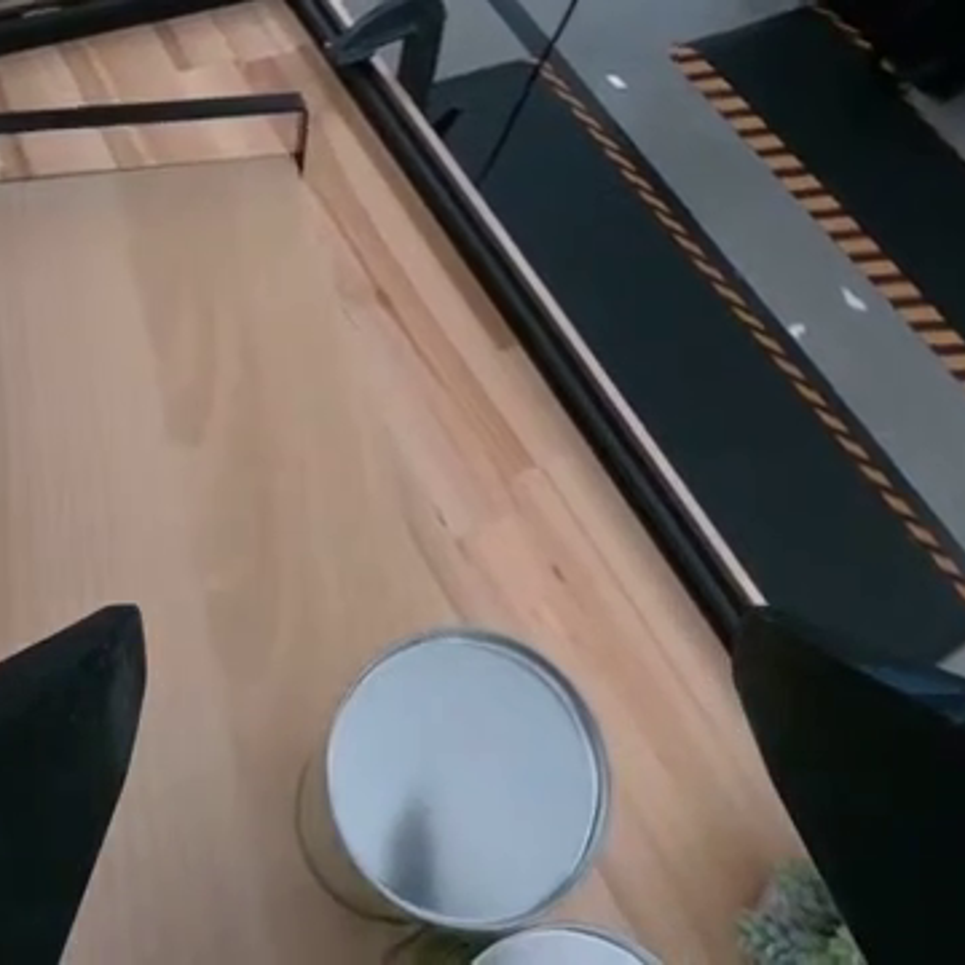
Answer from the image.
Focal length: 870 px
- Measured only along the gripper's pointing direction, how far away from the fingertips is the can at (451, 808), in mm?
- 65 mm.
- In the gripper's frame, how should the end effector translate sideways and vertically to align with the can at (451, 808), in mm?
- Right: 8 mm, down: 83 mm.
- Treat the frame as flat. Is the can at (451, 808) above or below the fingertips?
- Below.
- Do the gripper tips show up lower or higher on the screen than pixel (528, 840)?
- Higher.
